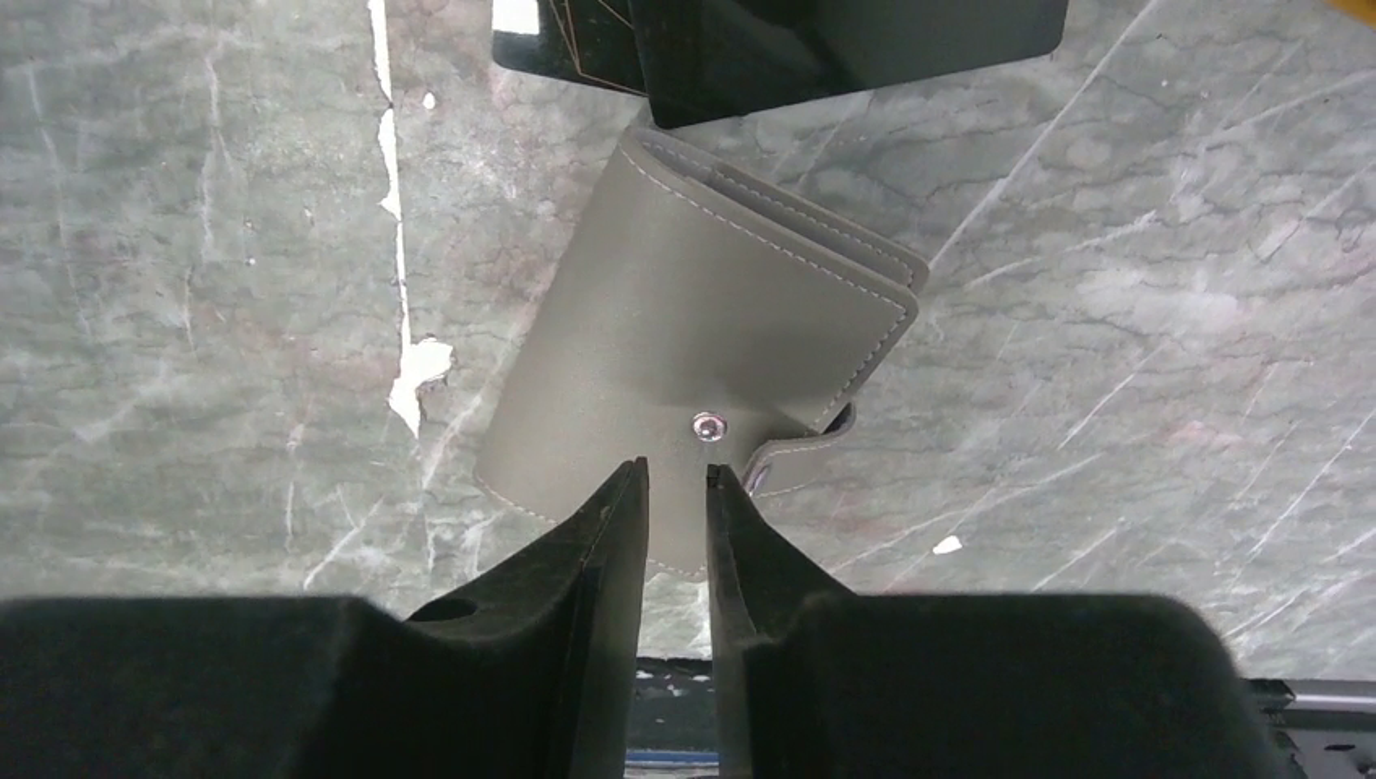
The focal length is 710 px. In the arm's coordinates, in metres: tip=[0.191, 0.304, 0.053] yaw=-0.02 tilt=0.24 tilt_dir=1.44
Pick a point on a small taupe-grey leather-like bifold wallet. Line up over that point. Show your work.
Small taupe-grey leather-like bifold wallet: pixel (729, 309)
Where the gripper would land: (674, 427)
Offset right in the image ≈ 0.012 m
Offset up in the image ≈ 0.031 m
Image right, in the arm's axes = (cos(yaw), sin(yaw)) = (cos(-0.02), sin(-0.02)) = (1.000, -0.020)
Image up, in the arm's axes = (-sin(yaw), cos(yaw)) = (0.020, 1.000)
Move = offset right · image right + offset up · image up = 0.012 · (1.000, -0.020) + 0.031 · (0.020, 1.000) = (0.013, 0.031) m
New position = tip + move = (0.191, 0.304) + (0.013, 0.031) = (0.204, 0.335) m
Distance to move = √(0.013² + 0.031²) = 0.034 m
Lined up to begin with (within 0.02 m)? 0.034 ≥ 0.02, so no
